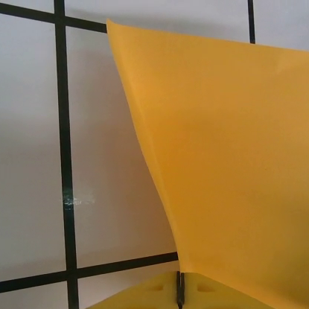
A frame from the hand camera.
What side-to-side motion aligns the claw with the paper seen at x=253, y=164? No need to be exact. right 3 cm
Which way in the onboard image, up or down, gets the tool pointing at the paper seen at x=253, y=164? up
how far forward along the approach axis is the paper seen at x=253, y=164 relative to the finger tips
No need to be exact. roughly 4 cm
